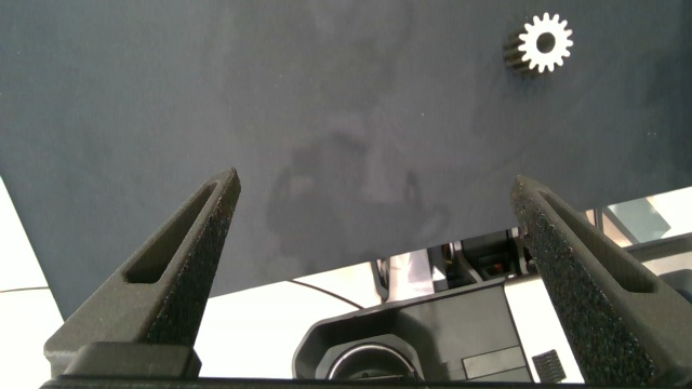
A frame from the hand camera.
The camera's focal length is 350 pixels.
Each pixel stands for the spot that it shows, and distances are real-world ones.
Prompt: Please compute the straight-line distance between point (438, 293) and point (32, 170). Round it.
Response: approx 15 inches

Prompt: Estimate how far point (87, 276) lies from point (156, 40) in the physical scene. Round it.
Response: About 8 inches.

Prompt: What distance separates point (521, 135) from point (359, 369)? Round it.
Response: My estimate is 10 inches.

